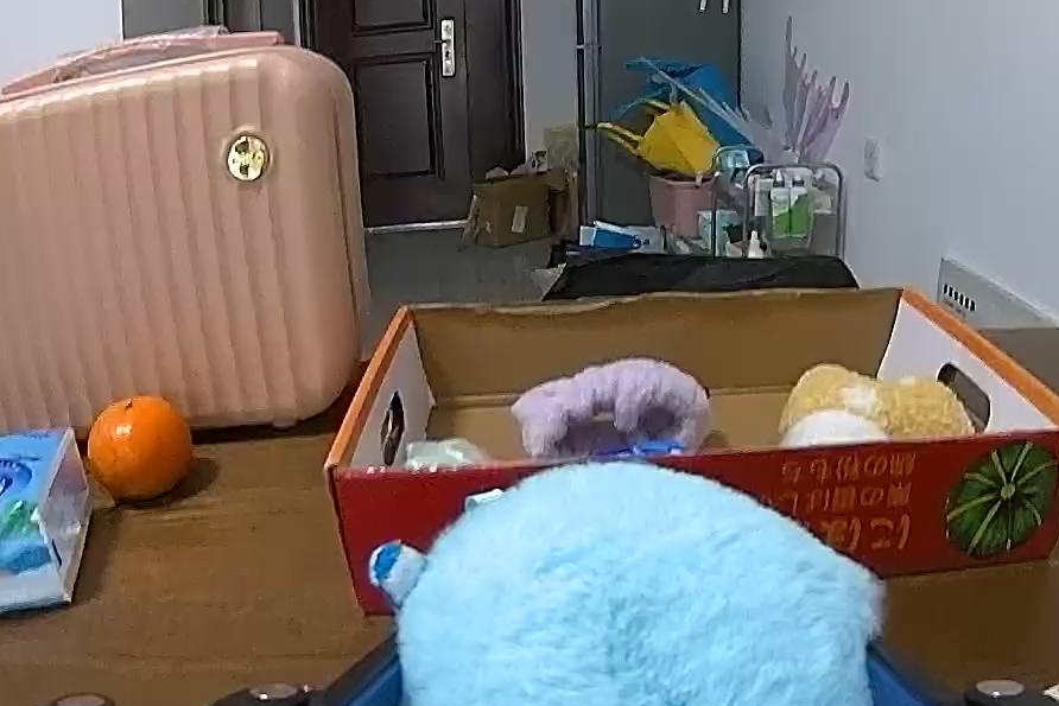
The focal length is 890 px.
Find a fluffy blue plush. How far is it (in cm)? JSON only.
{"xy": [647, 682], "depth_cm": 12.4}
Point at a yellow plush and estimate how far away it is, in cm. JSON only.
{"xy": [879, 404], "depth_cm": 43.2}
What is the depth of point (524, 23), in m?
4.317
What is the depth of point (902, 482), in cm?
36.2
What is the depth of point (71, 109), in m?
0.415
